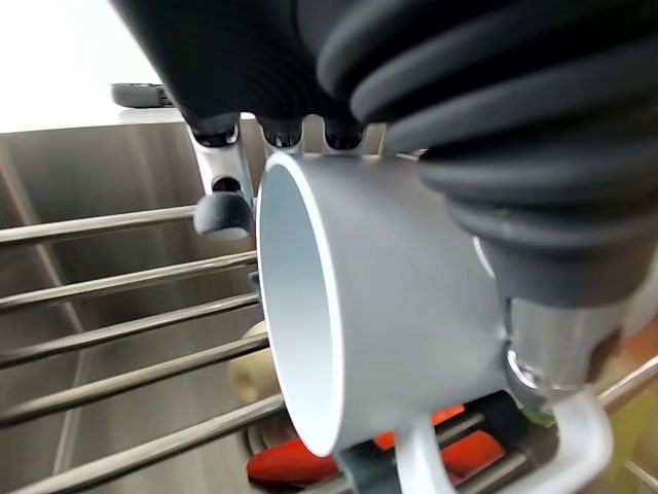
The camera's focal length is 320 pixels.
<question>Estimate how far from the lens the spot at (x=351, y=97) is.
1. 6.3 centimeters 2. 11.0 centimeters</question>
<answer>1</answer>
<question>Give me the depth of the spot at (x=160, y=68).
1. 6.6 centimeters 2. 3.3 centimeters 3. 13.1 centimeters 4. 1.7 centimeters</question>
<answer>1</answer>
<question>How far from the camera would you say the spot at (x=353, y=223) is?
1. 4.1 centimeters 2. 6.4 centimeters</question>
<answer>2</answer>
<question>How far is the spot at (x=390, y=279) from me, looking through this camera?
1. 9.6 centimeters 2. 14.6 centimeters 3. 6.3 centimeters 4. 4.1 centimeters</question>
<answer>3</answer>
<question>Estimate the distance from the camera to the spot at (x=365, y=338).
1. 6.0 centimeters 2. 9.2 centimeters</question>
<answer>1</answer>
